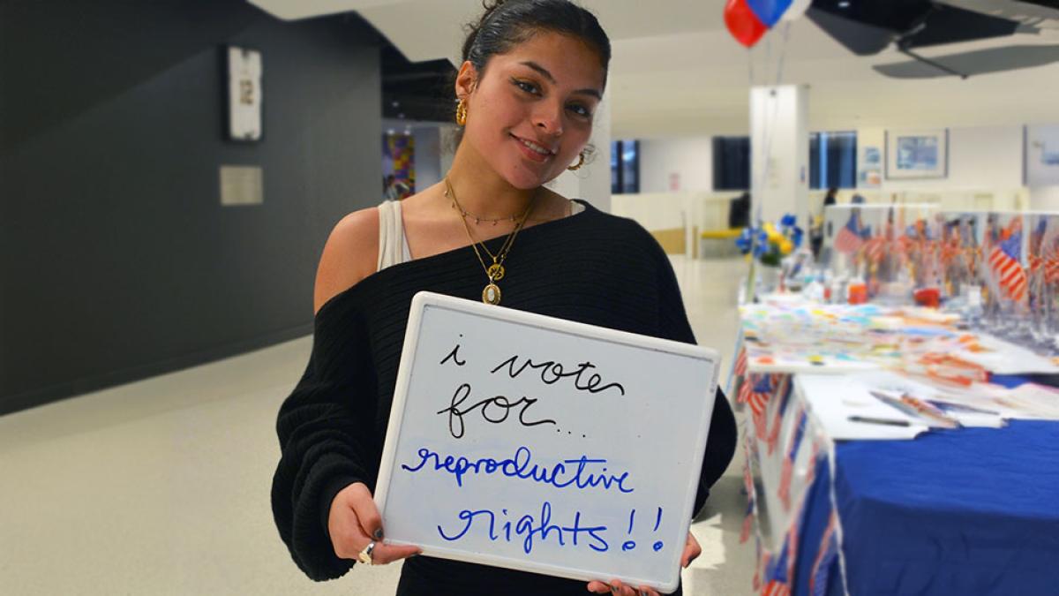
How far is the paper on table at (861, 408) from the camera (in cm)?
164.2
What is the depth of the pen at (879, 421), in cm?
155.9
